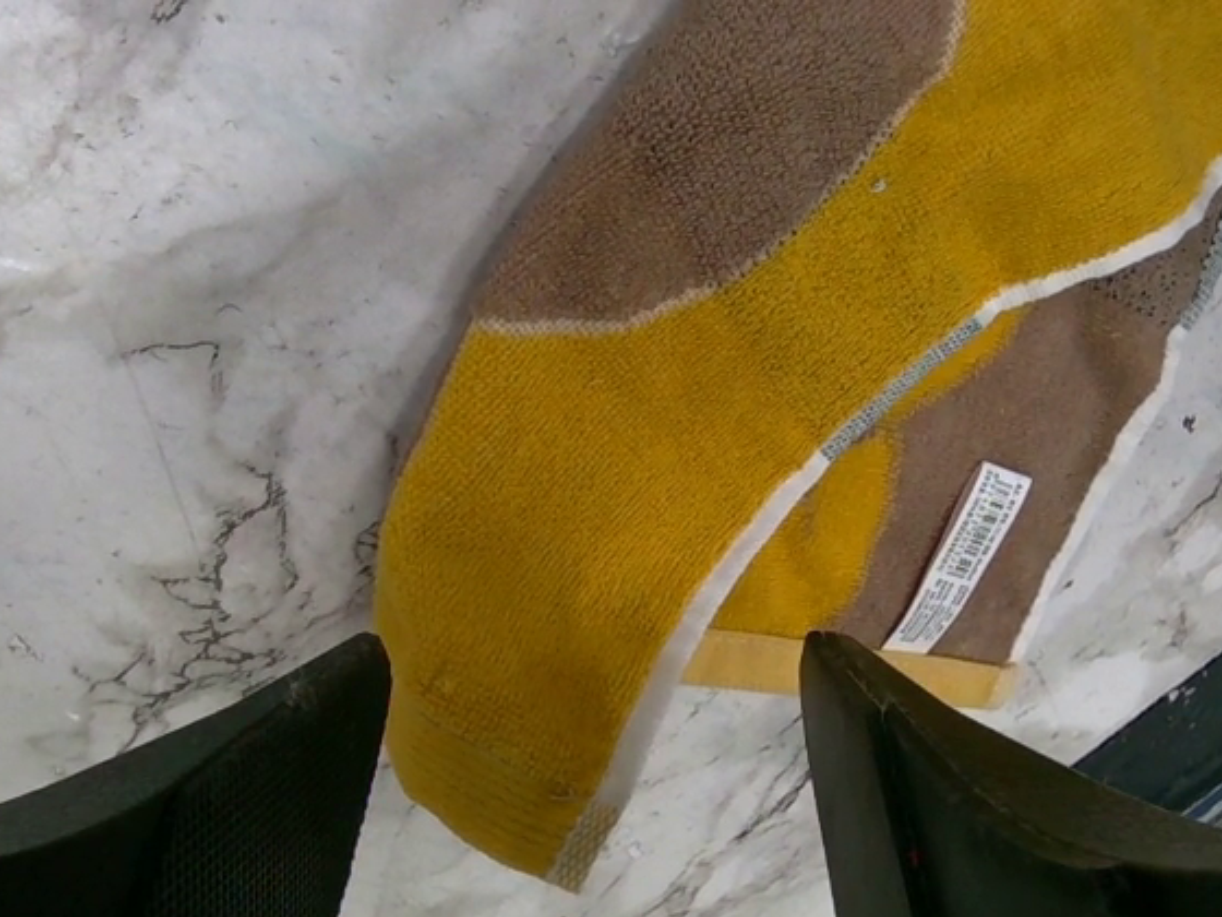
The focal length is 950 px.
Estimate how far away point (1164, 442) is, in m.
0.255
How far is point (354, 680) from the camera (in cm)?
12.8
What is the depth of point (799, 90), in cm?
17.1
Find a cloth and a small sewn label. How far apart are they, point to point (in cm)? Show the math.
Cloth: pixel (839, 289), depth: about 19.0 cm
Small sewn label: pixel (1000, 485), depth: about 23.3 cm
Difference in the image plane: about 6.1 cm
Depth difference = 23.3 - 19.0 = 4.3 cm
Total distance = sqrt(difference in the image plane^2 + depth difference^2) = sqrt(6.1^2 + 4.3^2) = 7.5 cm
